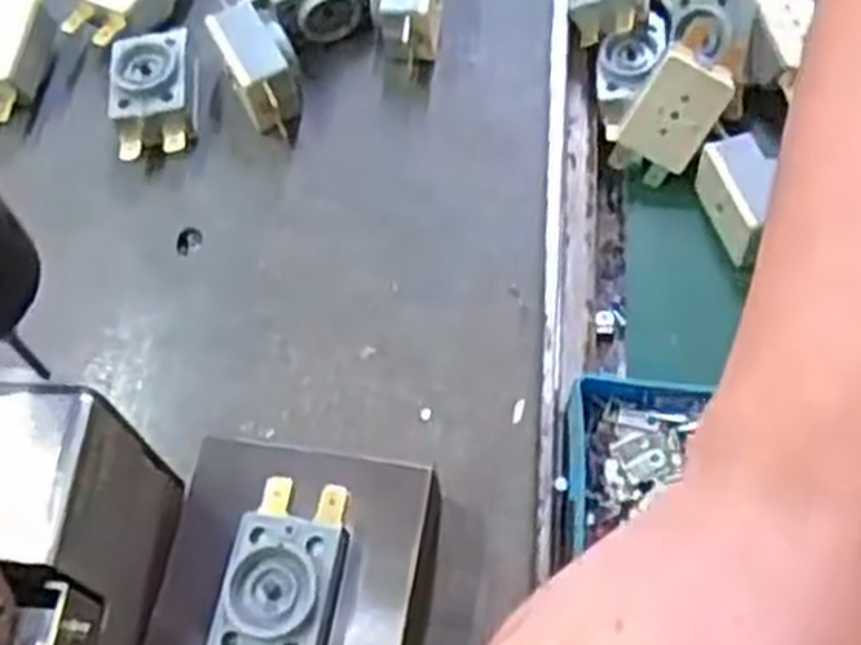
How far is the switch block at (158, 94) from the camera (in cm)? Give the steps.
Edges: (166, 30), (165, 155)
Actual size: about 4.4 cm
Apparent size = sqrt((166 - 165)^2 + (155 - 30)^2) = 125 px
Focal length: about 1090 px
Distance = focal length * actual size / apparent size = 1090 * 4.4 / 125 = 38.4 cm
